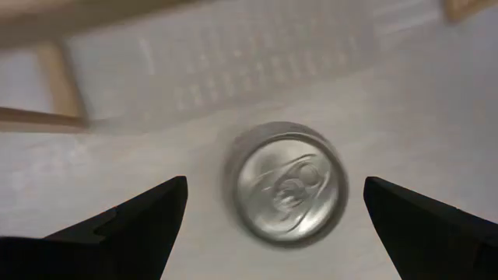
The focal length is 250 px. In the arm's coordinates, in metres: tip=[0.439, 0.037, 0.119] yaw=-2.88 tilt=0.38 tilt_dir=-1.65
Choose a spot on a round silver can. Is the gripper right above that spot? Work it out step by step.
Round silver can: pixel (286, 184)
Spot straight below the gripper: (245, 165)
Offset right in the picture ≈ 0.038 m
Offset up in the picture ≈ -0.018 m
Picture right, in the arm's axes = (cos(yaw), sin(yaw)) = (cos(-2.88), sin(-2.88)) = (-0.966, -0.259)
Picture up, in the arm's axes = (-sin(yaw), cos(yaw)) = (0.259, -0.966)
Move = offset right * picture right + offset up * picture up = 0.038 * (-0.966, -0.259) + (-0.018) * (0.259, -0.966) = (-0.041, 0.008) m
Target = tip + move = (0.439, 0.037) + (-0.041, 0.008) = (0.398, 0.045) m
Distance to move = sqrt((-0.041)^2 + 0.008^2) = 0.042 m
Lined up (within 0.02 m)? 0.042 >= 0.02, so no
